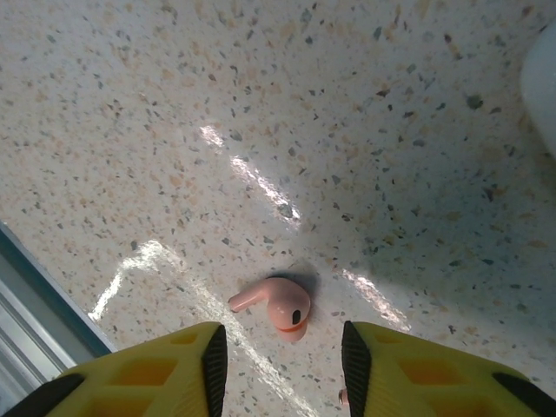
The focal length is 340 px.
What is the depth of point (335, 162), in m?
0.10
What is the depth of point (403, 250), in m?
0.10
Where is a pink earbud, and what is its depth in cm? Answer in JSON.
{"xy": [288, 307], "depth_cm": 11.1}
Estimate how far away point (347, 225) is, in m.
0.11
